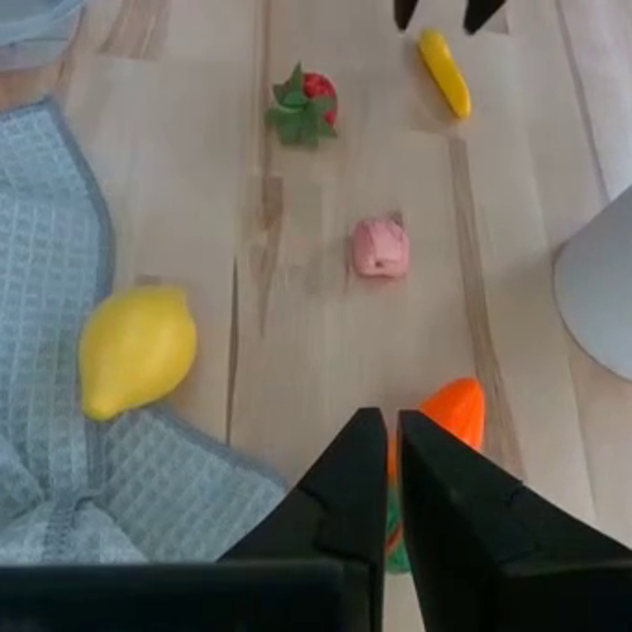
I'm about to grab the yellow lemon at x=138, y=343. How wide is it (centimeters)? 4.4 cm
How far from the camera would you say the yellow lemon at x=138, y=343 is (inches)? 8.7 in
